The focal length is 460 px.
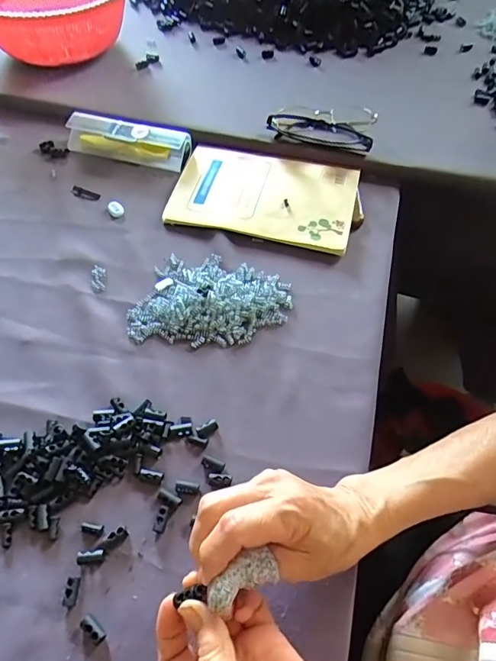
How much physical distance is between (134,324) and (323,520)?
0.261m

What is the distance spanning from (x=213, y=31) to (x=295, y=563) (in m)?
0.794

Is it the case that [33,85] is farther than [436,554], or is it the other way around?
[33,85]

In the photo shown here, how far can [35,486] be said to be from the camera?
35.2cm

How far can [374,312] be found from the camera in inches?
18.25

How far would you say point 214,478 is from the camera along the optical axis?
35.8 centimetres

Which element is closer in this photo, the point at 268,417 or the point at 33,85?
the point at 268,417

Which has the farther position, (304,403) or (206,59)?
(206,59)

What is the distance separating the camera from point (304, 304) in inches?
18.29

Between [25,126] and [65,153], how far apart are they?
0.268 feet

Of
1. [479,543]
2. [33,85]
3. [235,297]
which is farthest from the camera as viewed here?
[33,85]

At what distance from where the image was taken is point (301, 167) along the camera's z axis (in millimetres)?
568

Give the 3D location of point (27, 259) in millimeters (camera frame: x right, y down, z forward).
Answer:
(-236, -77, 493)

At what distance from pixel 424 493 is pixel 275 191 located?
0.360m

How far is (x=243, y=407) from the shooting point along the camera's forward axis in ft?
1.315

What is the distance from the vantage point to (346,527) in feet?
0.927

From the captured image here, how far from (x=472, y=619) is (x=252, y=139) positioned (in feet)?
1.773

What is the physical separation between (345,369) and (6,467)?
0.975ft

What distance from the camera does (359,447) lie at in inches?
14.88

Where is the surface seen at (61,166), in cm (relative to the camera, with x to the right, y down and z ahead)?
(-23.5, -20.7, 58.0)

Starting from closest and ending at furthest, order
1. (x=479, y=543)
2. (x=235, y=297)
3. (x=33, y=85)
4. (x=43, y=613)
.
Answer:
(x=43, y=613) < (x=479, y=543) < (x=235, y=297) < (x=33, y=85)

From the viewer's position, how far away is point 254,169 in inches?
21.98

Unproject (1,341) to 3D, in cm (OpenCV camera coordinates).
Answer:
(-23.4, 1.1, 43.6)
